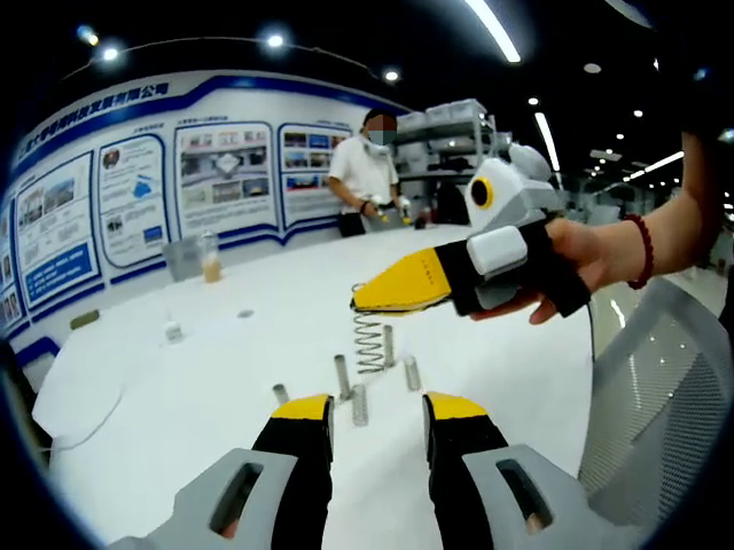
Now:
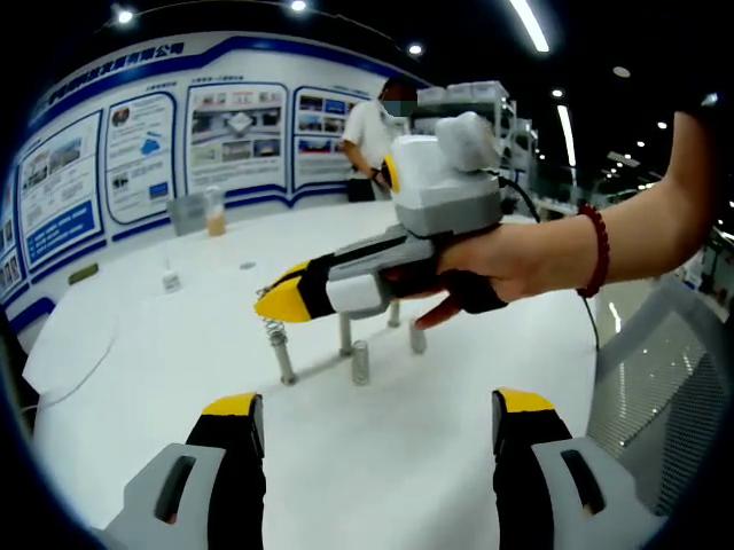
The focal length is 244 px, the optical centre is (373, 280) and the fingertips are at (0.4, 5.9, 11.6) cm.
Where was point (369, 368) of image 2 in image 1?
[367, 410]
